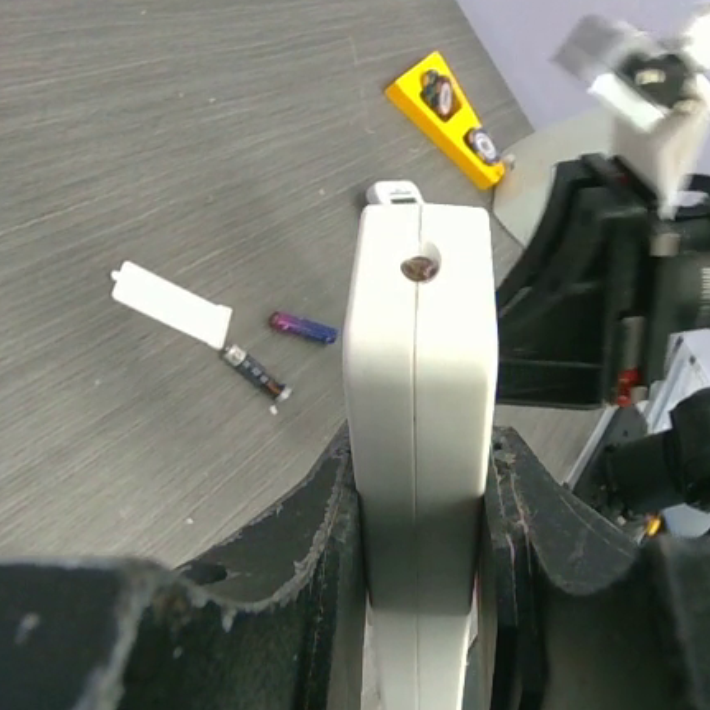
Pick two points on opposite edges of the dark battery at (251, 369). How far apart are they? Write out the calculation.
Real size ≈ 4.4 cm
Edges: (227, 345), (283, 401)
Size in pixels = √((283 − 227)² + (401 − 345)²) = 79 px
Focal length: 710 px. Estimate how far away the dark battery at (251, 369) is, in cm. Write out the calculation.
Distance from the camera = focal length × real size ÷ size in pixels = 710 × 4.4 ÷ 79 = 39.5 cm
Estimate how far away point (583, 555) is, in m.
0.077
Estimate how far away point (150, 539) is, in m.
0.323
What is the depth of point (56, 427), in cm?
31.2
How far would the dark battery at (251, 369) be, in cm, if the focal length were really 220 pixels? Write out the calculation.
Distance from the camera = focal length × real size ÷ size in pixels = 220 × 4.4 ÷ 79 = 12.3 cm
